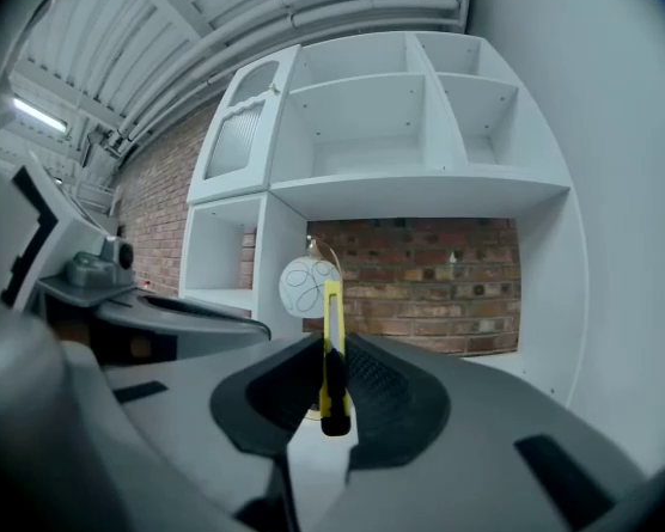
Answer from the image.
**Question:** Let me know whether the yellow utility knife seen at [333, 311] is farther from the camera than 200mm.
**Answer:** No.

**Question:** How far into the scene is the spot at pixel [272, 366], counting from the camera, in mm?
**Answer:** Approx. 66mm.

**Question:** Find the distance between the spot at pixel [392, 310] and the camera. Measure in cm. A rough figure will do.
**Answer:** Approx. 56cm.

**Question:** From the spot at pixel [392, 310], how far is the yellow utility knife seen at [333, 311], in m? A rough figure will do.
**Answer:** Approx. 0.49m.

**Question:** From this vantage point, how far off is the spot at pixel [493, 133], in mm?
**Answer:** Approx. 383mm.

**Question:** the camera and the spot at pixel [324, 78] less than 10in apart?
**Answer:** No.

